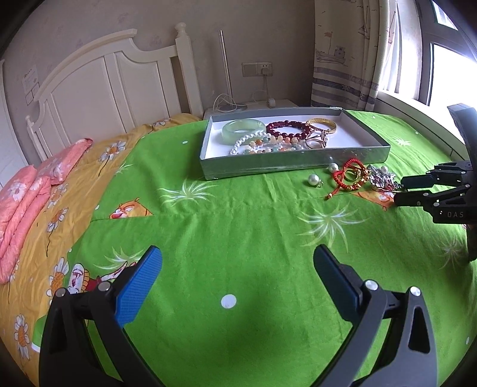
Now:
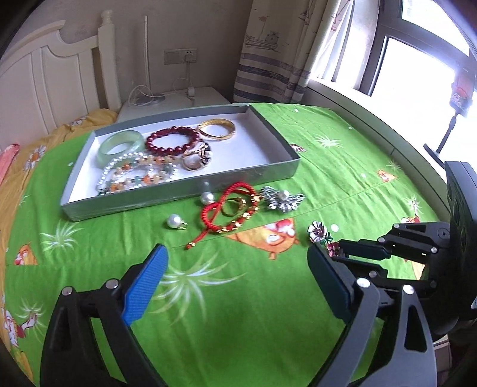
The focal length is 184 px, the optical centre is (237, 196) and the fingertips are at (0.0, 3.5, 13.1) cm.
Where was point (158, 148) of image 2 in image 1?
[281, 133]
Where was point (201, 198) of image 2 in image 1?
[328, 167]
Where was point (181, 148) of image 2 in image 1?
[300, 135]
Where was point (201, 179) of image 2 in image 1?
[327, 154]
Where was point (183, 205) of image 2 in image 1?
[314, 172]
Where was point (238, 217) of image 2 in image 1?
[357, 181]
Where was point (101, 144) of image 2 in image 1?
[224, 127]
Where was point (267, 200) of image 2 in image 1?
[373, 173]
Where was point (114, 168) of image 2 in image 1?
[246, 143]
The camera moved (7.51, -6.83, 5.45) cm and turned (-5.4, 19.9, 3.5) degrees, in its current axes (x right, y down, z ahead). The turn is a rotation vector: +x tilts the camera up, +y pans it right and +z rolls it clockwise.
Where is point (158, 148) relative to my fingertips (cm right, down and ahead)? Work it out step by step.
In image 1: (281, 133)
Lens distortion: too large to triangulate
Depth by eye: about 23.5 cm
Right of the camera: about -11.2 cm
Down from the camera: about -6.6 cm
Offset = (right, down, depth) - fingertips = (-11.2, -6.6, 23.5) - (0.0, 3.5, 13.1) = (-11.2, -10.1, 10.4) cm
Between the fingers? no
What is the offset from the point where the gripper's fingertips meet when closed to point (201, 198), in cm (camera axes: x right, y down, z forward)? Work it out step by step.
In image 1: (328, 167)
Lens distortion: too large to triangulate
Depth by eye: about 19.1 cm
Right of the camera: about -3.9 cm
Down from the camera: about 0.2 cm
Offset = (right, down, depth) - fingertips = (-3.9, 0.2, 19.1) - (0.0, 3.5, 13.1) = (-3.9, -3.3, 6.0) cm
Between the fingers? no
